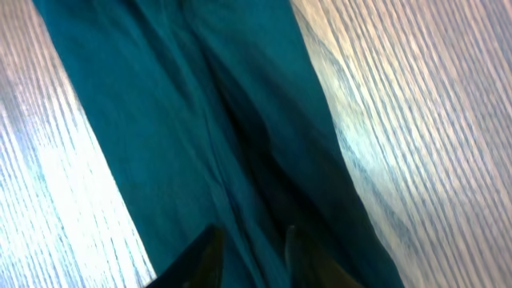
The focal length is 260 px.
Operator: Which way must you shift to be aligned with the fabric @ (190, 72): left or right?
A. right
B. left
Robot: B
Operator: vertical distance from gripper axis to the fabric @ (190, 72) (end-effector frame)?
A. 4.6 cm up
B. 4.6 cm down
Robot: A
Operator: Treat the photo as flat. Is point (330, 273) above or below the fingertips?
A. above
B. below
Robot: B
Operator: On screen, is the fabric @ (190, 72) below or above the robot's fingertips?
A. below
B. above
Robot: B
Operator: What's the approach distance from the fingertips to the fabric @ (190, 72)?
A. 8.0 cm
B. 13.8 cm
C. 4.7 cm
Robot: A
